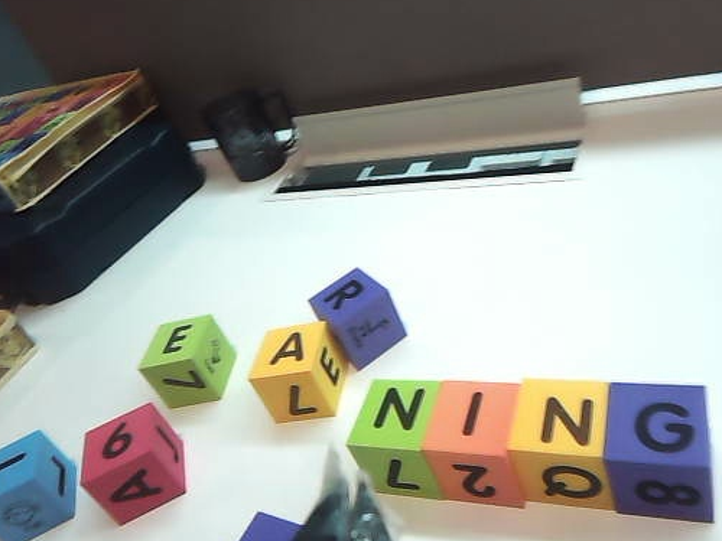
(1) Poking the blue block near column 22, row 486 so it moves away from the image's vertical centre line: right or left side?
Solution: Right
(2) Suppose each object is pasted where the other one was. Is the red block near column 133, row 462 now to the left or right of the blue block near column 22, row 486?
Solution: Left
